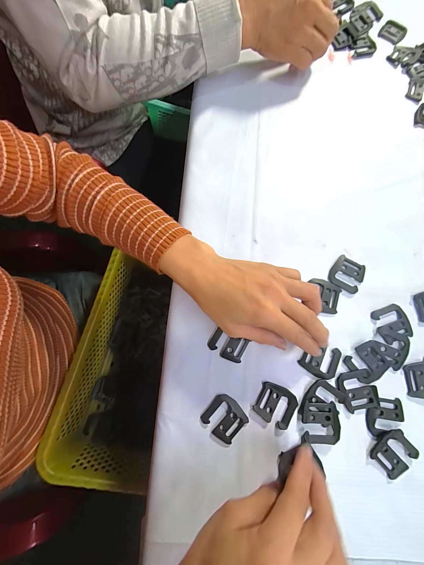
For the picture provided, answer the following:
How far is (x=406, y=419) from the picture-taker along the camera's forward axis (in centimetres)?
23.7

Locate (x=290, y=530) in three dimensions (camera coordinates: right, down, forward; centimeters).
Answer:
(5.1, 16.2, 15.1)

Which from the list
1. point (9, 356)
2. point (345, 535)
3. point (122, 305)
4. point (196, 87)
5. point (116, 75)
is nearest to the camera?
point (9, 356)

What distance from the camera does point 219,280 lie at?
21.1 centimetres

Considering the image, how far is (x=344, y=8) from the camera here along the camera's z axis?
0.378 metres

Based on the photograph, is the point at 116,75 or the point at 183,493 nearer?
the point at 183,493

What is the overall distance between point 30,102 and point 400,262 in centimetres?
70.1

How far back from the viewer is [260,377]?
0.804 ft

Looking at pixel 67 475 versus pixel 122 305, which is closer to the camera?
pixel 67 475

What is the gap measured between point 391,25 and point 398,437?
585mm

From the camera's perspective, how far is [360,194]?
1.002 ft

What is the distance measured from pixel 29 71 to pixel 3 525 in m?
0.702

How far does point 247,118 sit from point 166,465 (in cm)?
43.3

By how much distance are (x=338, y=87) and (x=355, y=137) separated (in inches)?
3.53

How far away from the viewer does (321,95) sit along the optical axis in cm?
33.7

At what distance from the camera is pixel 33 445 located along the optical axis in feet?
1.040

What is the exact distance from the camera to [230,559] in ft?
0.484

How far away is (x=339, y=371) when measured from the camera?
0.247 metres

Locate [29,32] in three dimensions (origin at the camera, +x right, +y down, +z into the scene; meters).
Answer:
(-0.200, -0.274, 0.254)

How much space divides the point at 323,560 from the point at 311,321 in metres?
0.157

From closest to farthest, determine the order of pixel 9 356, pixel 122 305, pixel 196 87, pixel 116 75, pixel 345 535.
pixel 9 356 < pixel 345 535 < pixel 116 75 < pixel 196 87 < pixel 122 305

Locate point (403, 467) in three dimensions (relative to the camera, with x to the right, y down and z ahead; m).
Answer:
(0.187, 0.181, 0.225)
